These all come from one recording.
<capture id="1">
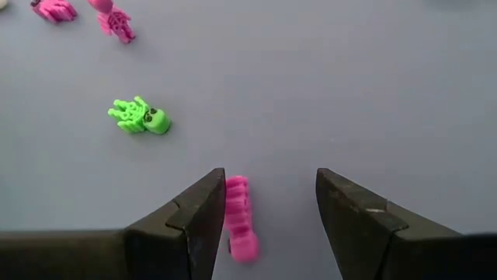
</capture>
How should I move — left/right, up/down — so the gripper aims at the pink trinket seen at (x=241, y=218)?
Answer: Left by 1.3 centimeters, down by 1.3 centimeters.
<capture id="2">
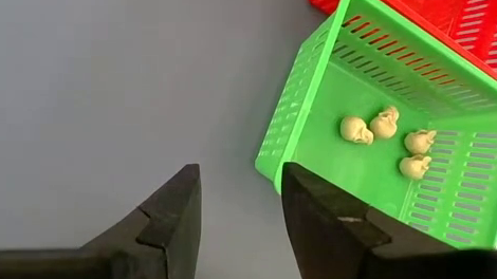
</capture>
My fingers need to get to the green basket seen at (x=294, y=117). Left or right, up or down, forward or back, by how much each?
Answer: Right by 3.3 centimeters, up by 0.1 centimeters, forward by 6.7 centimeters.
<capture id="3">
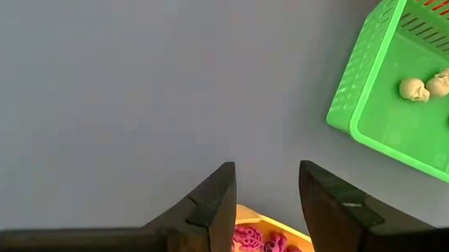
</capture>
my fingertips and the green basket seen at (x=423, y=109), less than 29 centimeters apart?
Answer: Yes.
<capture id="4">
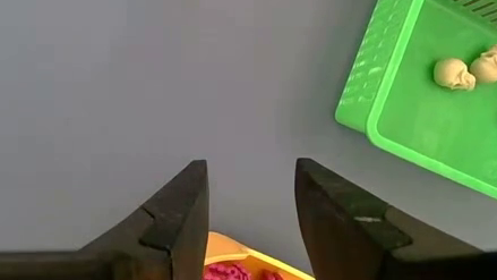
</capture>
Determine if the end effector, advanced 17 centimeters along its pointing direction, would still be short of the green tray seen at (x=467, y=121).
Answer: No.
